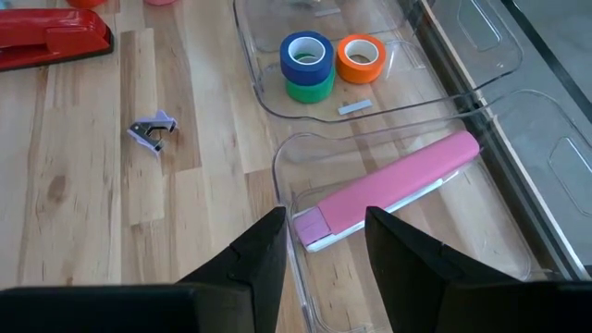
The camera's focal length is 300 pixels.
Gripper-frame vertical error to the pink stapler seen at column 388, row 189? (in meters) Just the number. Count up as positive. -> -0.051
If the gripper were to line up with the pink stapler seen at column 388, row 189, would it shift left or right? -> right
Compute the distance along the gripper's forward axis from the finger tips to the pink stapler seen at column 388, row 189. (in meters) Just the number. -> 0.137
